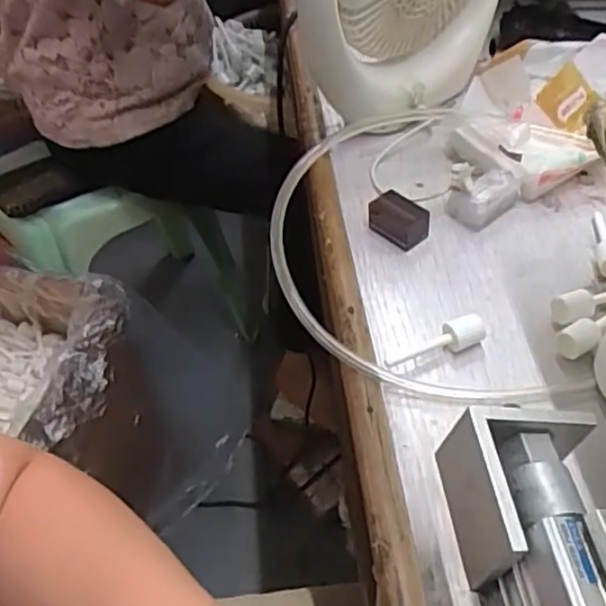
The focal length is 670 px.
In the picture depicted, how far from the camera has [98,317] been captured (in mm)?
781

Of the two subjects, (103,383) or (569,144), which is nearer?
(569,144)

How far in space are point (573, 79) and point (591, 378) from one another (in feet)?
0.79

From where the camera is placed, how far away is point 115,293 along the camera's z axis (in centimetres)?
81.2

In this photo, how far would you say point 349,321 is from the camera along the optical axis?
0.42 m

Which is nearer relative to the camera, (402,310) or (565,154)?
(402,310)

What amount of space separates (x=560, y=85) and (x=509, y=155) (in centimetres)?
7.8

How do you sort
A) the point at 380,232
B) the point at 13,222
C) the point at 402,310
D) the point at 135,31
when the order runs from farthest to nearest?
the point at 13,222
the point at 135,31
the point at 380,232
the point at 402,310

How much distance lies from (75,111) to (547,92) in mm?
625

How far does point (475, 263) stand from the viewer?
0.45 m

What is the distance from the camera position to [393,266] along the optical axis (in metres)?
0.46

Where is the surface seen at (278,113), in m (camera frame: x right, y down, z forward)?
(-0.033, -0.267, 0.945)

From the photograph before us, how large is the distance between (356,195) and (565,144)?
0.16 metres

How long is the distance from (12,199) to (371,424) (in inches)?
31.95

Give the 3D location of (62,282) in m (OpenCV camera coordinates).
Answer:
(-0.293, -0.025, 0.845)

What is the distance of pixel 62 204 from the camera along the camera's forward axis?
100.6 centimetres

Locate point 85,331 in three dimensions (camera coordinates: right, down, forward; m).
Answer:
(-0.241, 0.032, 0.769)

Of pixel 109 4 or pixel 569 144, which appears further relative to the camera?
pixel 109 4

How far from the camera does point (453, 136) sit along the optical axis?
52.4 cm

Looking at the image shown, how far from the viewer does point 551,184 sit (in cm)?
48.4

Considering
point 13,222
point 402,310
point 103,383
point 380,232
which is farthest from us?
point 13,222

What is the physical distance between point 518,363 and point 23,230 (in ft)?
2.74

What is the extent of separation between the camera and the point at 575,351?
38.1 centimetres
